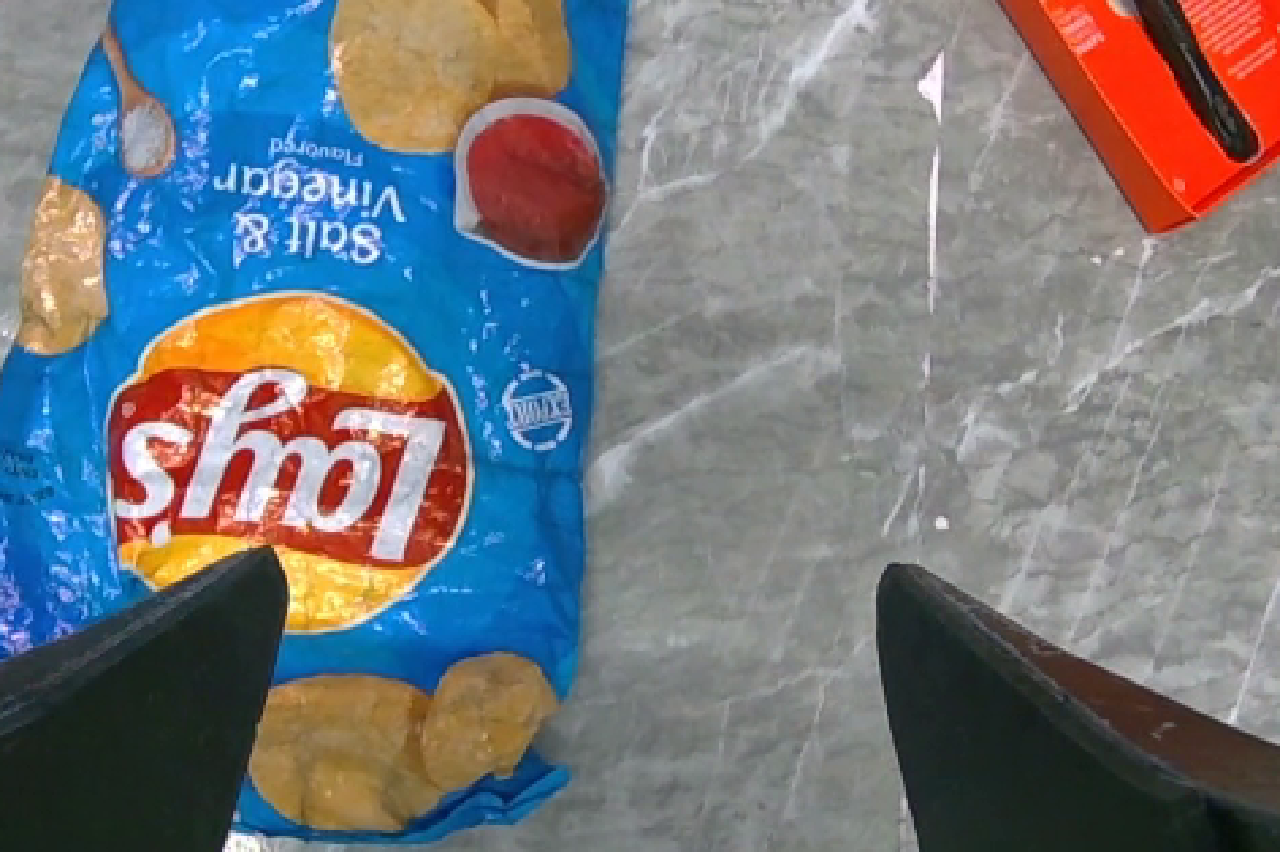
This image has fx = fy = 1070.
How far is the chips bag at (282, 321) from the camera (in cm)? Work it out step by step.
Real size ≈ 16.6 cm
Edge pixels: (22, 269), (591, 383)
Size in the image = √((591 - 22)² + (383 - 269)²) = 580 px
Depth = focal length × real size / size in the image = 1070 × 16.6 / 580 = 30.6 cm
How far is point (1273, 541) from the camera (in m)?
0.407
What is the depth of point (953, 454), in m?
0.380
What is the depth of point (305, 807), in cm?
29.4
